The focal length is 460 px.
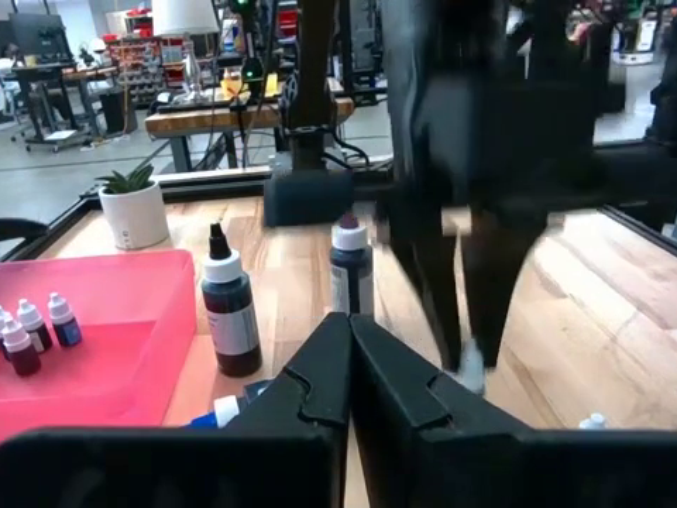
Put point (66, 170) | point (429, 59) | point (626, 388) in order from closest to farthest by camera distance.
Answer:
point (429, 59)
point (626, 388)
point (66, 170)

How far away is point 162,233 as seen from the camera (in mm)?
613

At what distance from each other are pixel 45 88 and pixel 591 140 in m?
4.99

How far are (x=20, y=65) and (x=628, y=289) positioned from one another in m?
4.95

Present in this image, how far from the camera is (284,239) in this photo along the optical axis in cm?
59.8

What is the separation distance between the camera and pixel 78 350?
0.39 metres

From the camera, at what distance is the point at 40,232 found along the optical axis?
591 mm

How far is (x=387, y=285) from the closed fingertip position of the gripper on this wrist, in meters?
0.37

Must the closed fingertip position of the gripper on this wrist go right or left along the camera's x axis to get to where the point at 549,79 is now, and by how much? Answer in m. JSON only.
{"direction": "right", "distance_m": 0.073}

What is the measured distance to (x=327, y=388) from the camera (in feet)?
0.22

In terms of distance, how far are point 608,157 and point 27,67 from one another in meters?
4.97

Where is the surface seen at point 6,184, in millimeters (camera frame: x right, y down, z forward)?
(-2464, -519, 3225)

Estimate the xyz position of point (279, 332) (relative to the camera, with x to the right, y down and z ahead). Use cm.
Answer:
(-5.3, 7.1, 40.9)

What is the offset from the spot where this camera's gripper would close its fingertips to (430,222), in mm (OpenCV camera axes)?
(40, -35, 112)

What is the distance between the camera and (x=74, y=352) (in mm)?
391

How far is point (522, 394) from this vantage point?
0.33 meters

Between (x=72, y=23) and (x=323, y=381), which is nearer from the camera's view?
(x=323, y=381)

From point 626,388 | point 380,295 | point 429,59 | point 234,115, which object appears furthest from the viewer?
point 234,115

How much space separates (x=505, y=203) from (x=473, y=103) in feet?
0.14

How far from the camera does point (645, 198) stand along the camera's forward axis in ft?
0.74

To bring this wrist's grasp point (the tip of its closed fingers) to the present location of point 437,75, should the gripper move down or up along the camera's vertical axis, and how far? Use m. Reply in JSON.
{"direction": "up", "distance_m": 0.097}

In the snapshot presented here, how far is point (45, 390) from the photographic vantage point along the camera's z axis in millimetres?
347

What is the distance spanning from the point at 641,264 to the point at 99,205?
0.76 metres

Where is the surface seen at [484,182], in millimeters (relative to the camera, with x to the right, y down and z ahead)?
(56, -27, 179)

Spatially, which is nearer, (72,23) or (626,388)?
(626,388)

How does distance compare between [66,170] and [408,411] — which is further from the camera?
[66,170]

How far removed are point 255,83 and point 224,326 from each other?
1.68m
